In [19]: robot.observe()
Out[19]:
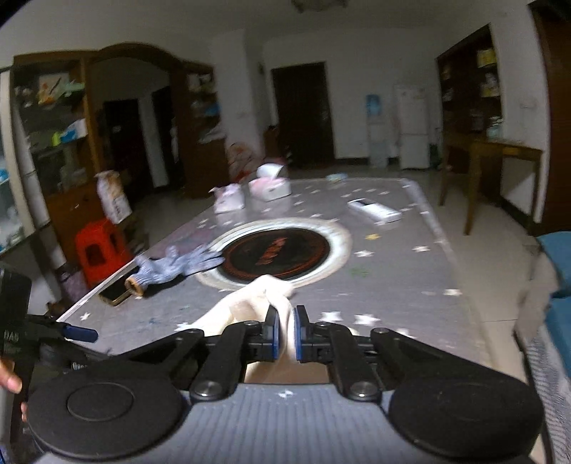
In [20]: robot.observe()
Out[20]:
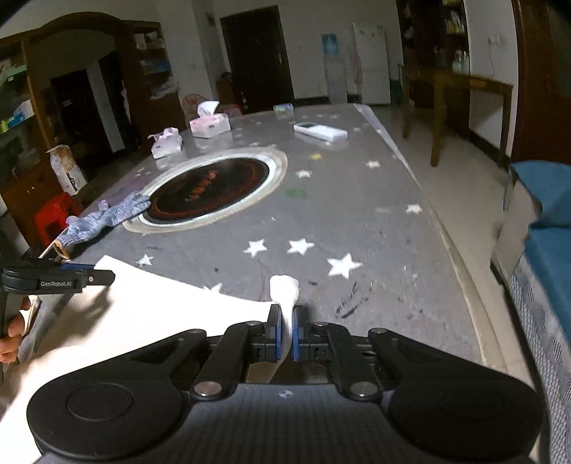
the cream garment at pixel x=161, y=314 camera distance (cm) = 21.5
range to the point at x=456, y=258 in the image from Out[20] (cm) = 21.8
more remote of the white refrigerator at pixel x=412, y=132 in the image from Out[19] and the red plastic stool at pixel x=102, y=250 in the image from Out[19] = white refrigerator
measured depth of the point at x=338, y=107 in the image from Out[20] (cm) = 79.4
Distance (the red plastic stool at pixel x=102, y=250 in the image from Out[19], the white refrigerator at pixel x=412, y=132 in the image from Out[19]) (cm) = 442.1
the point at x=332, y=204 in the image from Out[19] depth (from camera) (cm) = 72.8
